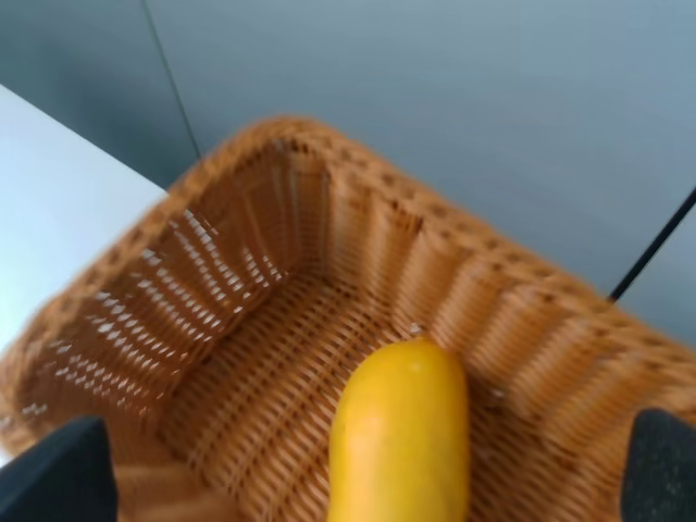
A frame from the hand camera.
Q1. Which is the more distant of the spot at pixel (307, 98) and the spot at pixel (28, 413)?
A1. spot at pixel (307, 98)

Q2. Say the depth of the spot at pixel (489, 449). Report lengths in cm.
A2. 35

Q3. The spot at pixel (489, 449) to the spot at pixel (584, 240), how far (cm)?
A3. 15

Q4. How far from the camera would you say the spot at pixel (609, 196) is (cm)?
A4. 38

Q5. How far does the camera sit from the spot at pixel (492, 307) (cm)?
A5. 32

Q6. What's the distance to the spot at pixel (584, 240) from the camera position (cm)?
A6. 42

